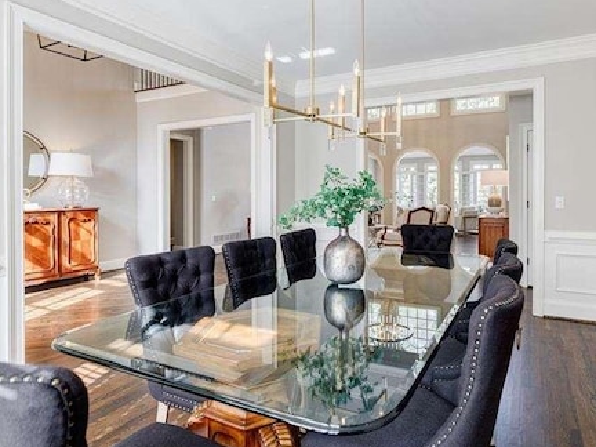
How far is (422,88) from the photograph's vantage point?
4340 millimetres

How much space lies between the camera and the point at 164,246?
6445mm

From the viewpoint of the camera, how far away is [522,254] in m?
5.14

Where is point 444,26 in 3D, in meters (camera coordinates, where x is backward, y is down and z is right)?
(-3.33, -1.63, 1.22)

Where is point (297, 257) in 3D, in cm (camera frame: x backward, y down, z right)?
(-335, 26, 1)

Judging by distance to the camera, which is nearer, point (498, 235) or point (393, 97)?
point (393, 97)

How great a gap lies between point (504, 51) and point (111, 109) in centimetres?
528

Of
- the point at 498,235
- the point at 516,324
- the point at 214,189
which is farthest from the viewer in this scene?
the point at 214,189

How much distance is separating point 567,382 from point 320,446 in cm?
209

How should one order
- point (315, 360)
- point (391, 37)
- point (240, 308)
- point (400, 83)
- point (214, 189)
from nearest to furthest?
point (315, 360) → point (240, 308) → point (391, 37) → point (400, 83) → point (214, 189)

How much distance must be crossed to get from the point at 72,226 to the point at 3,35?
3290mm

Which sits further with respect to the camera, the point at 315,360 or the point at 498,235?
the point at 498,235

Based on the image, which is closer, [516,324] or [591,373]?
[516,324]

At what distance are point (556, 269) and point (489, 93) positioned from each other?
71.8 inches

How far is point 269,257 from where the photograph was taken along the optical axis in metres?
3.07

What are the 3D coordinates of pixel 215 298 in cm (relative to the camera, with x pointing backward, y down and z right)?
(-235, 40, -43)

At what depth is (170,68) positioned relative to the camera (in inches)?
140

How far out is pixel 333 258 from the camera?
2.38 metres

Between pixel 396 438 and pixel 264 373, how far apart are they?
451mm

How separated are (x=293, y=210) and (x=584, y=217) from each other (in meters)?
2.97

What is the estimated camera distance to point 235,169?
8230 millimetres

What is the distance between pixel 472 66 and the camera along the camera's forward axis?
4012mm

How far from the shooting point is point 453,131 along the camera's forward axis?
11797mm
